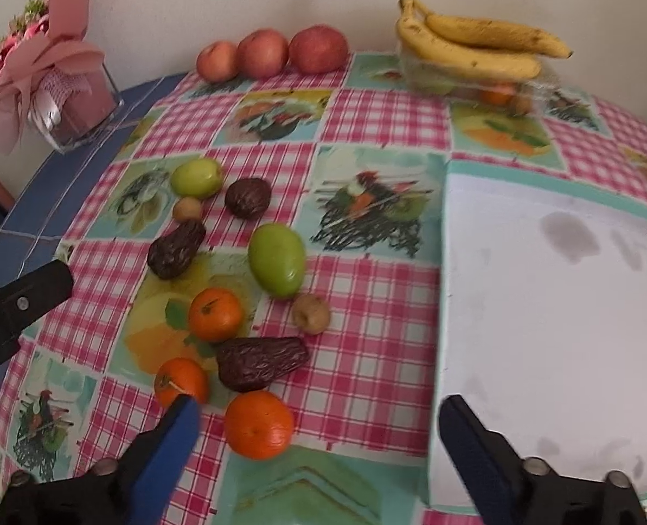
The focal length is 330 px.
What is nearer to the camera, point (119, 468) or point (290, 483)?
point (119, 468)

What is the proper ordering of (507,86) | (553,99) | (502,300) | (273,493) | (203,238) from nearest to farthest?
(273,493), (502,300), (203,238), (507,86), (553,99)

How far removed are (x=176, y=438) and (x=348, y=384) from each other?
12.6 centimetres

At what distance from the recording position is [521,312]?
194mm

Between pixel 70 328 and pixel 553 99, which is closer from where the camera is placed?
pixel 70 328

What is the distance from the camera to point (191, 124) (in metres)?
0.377

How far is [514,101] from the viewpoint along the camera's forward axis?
11.87 inches

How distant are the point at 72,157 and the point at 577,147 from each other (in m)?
0.726

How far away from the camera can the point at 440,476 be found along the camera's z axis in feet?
0.492

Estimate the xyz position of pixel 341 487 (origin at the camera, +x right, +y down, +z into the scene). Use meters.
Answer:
(0.011, 0.126, 0.156)

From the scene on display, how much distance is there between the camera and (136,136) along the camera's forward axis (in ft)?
1.313

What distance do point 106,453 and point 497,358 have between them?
281 mm

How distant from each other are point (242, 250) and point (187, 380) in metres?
0.114

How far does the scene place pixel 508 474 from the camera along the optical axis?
6.2 cm

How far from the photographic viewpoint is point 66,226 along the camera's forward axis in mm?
330

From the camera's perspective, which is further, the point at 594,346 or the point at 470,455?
the point at 594,346

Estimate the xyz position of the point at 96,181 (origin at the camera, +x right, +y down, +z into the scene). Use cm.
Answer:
(-30.4, -12.1, 36.7)

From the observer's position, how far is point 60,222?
0.339 meters

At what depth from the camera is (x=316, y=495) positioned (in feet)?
0.508

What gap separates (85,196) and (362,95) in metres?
0.371

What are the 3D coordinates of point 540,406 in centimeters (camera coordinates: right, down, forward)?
(13.6, 8.4, 16.0)

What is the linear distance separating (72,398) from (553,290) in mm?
392

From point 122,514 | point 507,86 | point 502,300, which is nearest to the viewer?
point 122,514
